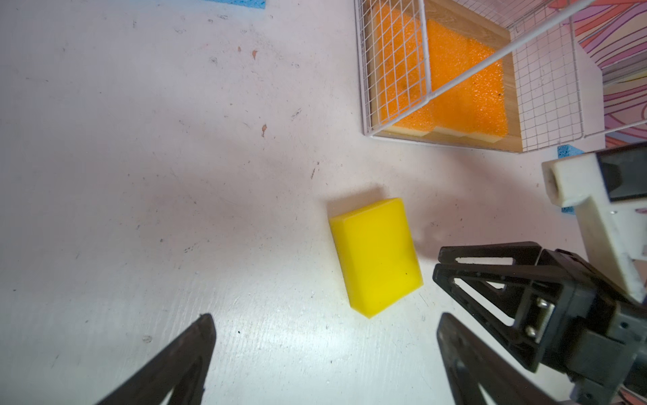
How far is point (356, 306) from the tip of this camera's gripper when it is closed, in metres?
0.12

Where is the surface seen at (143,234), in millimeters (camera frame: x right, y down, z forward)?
(-127, 23, 157)

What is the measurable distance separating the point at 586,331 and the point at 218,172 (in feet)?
0.88

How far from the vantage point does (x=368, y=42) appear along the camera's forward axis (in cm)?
24.0

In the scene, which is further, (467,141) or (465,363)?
(467,141)

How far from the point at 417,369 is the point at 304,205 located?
0.694 ft

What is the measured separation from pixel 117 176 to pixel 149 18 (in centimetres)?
11.3

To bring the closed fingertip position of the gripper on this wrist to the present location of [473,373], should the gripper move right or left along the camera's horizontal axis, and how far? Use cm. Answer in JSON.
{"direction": "right", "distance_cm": 4.8}

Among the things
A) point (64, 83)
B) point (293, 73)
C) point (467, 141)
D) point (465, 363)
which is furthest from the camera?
point (467, 141)

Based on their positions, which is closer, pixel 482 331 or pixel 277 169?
pixel 277 169

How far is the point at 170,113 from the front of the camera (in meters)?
0.17

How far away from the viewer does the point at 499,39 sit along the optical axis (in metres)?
0.35

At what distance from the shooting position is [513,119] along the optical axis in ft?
1.16

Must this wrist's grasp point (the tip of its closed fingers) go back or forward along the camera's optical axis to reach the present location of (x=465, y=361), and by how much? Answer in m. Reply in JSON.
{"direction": "back", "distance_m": 0.018}

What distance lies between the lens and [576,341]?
0.14m

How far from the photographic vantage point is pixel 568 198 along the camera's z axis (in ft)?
0.51

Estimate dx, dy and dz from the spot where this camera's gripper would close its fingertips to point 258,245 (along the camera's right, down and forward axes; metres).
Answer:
(-0.055, -0.014, 0.095)

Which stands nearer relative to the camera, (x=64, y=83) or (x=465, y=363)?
(x=465, y=363)

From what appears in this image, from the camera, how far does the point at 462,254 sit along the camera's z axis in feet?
0.72

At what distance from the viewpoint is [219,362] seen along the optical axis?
0.556ft

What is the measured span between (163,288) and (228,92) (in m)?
0.15

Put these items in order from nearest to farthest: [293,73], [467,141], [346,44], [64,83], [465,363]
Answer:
[465,363] → [64,83] → [293,73] → [346,44] → [467,141]

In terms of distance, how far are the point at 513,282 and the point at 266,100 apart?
0.23m

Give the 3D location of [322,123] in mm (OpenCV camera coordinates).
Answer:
(-3, -70, 223)

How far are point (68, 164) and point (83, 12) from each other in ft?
0.32

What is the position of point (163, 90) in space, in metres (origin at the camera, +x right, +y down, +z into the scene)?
(-0.121, -0.076, 0.169)

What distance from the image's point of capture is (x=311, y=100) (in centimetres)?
22.0
